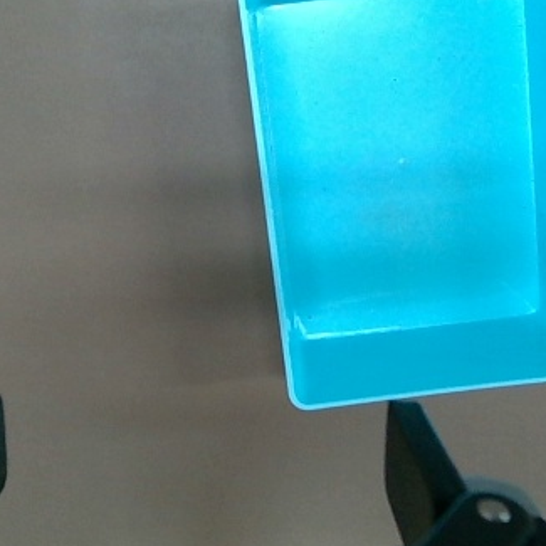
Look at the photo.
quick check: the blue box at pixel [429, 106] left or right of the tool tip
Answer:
Right.
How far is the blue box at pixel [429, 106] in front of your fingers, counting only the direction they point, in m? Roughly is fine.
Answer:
0.39 m.
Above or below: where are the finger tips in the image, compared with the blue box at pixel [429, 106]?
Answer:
Below.
